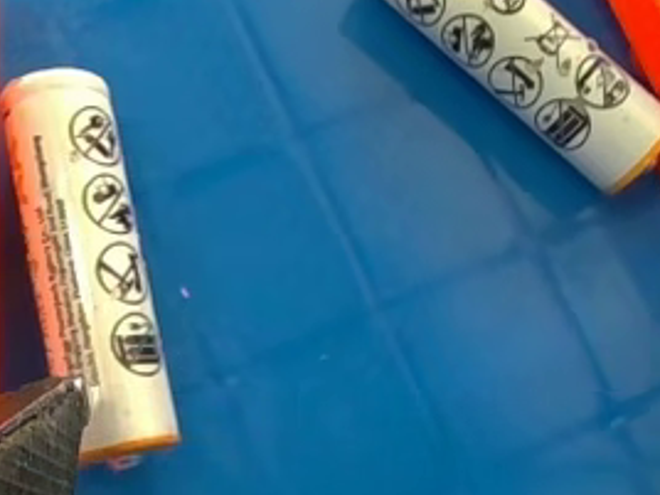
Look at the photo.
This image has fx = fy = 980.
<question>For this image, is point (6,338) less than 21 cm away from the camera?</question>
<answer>yes</answer>
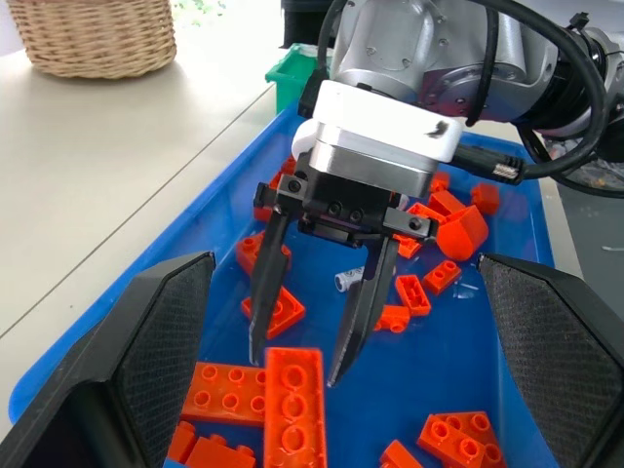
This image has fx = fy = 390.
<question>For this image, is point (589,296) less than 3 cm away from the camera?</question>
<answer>no</answer>
